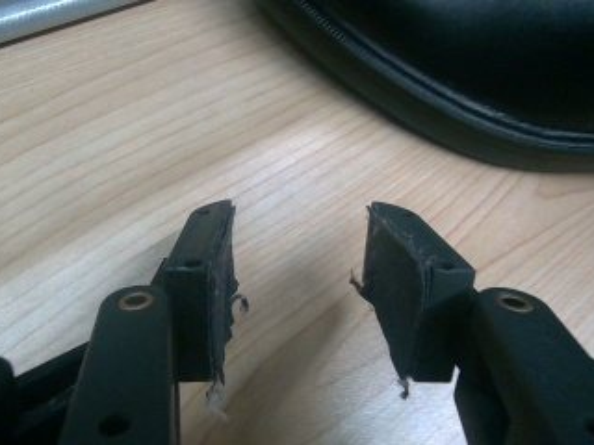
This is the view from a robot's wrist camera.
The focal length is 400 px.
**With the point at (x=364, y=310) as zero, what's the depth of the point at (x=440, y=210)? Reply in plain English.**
Seen from the camera, the point at (x=440, y=210) lies further off than the point at (x=364, y=310) by about 0.023 meters.

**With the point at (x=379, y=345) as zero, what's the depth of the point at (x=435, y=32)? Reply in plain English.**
Seen from the camera, the point at (x=435, y=32) lies further off than the point at (x=379, y=345) by about 0.026 meters.

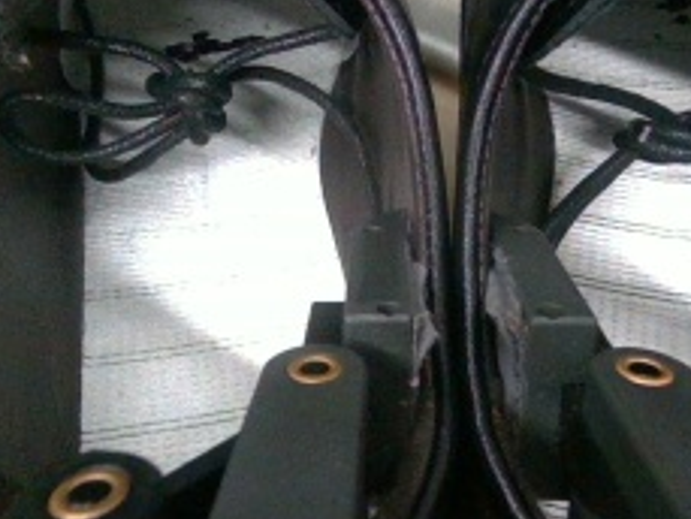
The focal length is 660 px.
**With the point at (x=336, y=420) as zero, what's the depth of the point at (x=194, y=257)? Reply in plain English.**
Seen from the camera, the point at (x=194, y=257) lies further off than the point at (x=336, y=420) by about 0.143 meters.

